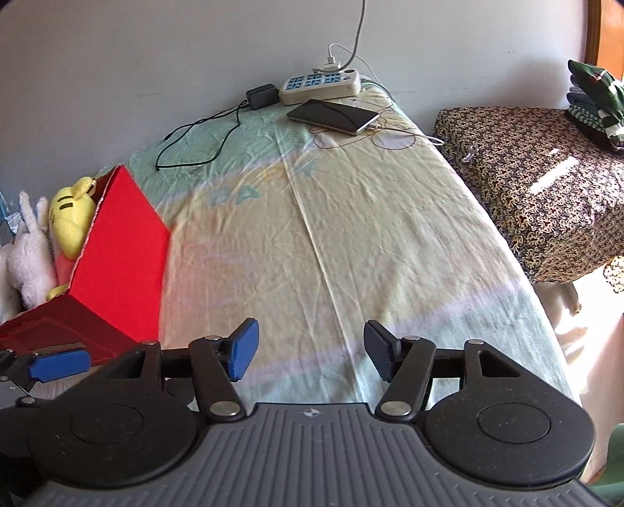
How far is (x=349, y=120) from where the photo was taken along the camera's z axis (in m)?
0.44

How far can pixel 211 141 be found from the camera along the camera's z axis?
523 mm

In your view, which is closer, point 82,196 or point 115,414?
point 115,414

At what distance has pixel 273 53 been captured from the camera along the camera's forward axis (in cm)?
53.4

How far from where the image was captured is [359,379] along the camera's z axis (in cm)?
21.3

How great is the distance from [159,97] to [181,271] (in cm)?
49.3

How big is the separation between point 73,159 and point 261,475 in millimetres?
915

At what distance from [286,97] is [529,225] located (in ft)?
1.71

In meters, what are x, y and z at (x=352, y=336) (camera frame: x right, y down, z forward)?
(0.033, 0.070, 0.237)

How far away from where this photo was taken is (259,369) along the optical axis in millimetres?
236

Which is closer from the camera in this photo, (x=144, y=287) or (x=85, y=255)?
(x=85, y=255)

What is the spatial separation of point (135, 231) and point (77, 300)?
13.3cm

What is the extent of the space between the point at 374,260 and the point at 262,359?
5.51 inches

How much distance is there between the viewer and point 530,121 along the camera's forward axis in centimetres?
57.3

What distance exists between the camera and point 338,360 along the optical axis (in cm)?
22.7

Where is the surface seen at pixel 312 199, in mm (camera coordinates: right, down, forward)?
(-1, -64, 352)

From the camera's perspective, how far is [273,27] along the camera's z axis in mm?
487

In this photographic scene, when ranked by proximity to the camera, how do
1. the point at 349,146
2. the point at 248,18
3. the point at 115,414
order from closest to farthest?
the point at 115,414, the point at 349,146, the point at 248,18

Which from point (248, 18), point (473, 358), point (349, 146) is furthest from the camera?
point (248, 18)

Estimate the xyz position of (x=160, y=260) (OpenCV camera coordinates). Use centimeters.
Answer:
(-19.3, 1.0, 33.3)

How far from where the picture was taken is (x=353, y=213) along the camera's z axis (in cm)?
32.3

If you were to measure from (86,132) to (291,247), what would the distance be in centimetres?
69.5

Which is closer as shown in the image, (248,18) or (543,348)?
(543,348)
